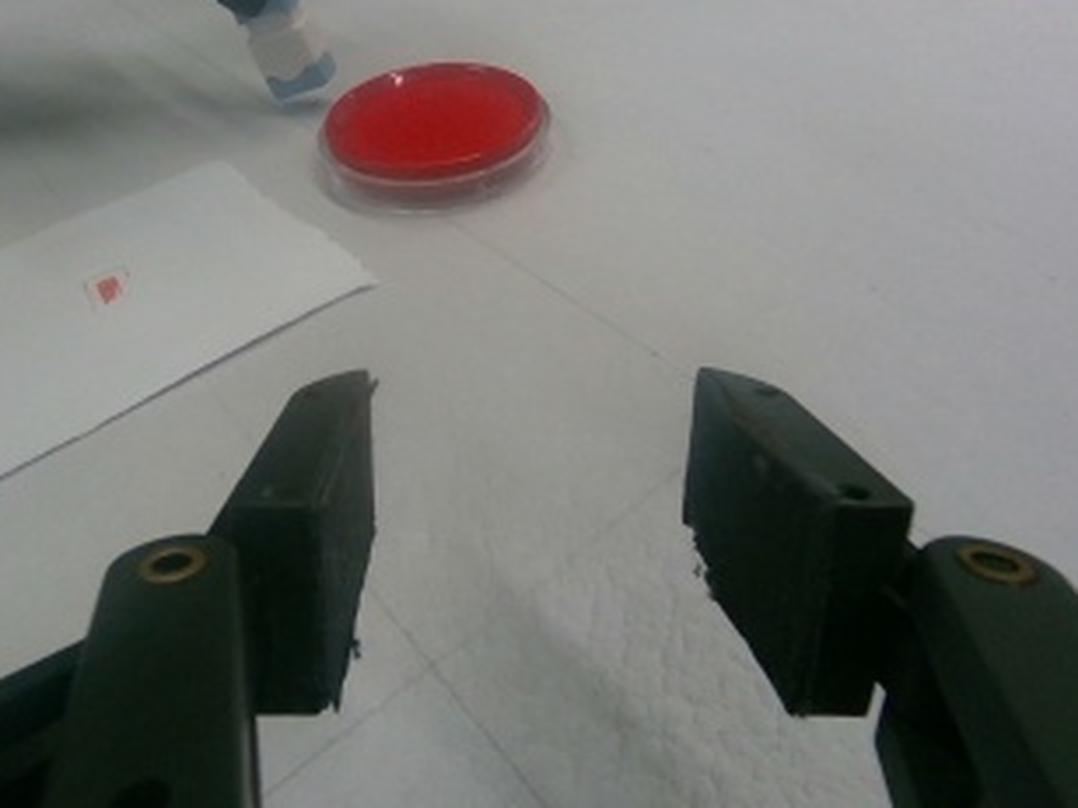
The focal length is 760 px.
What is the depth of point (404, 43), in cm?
34.2
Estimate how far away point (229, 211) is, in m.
0.259
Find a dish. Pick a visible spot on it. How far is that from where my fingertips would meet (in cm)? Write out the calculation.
Where the fingertips would meet: at (524, 431), depth ≈ 11.2 cm
Dish: at (432, 124), depth ≈ 26.0 cm
Ahead = object depth - fingertip depth = 26.0 - 11.2 = 14.8 cm
Right of the fingertips ≈ -2.0 cm
Down from the fingertips ≈ -9.7 cm
Straight-line distance = √(ahead² + right² + down²) = √(14.8² + (-2.0)² + (-9.7)²) = 17.8 cm
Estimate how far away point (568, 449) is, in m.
0.174
